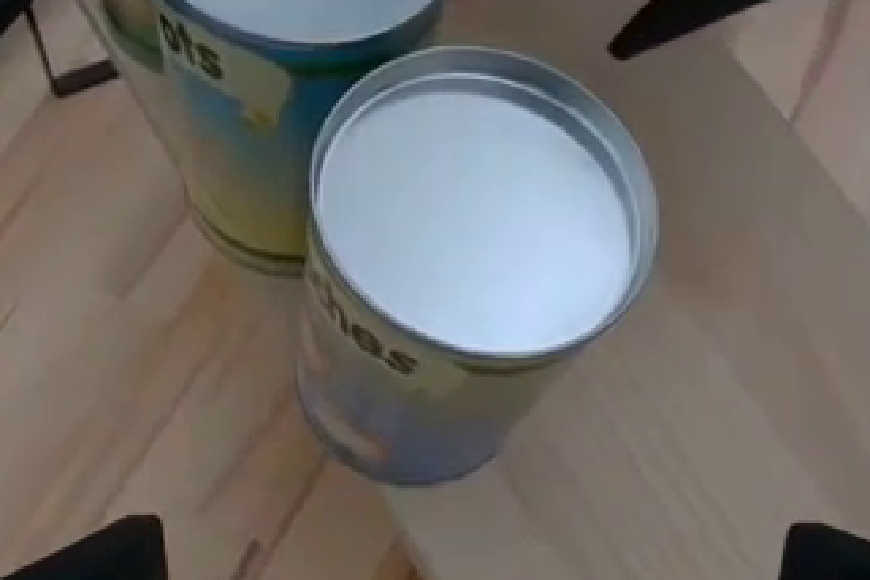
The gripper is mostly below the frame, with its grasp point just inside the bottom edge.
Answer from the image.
Where along the depth axis is the can at (483,193), counting from the camera? (Unit: inches) 6.7
I'd like to know the vertical offset, gripper frame, from my fingers' line to the can at (483,193). (Unit: inches) up by 1.5
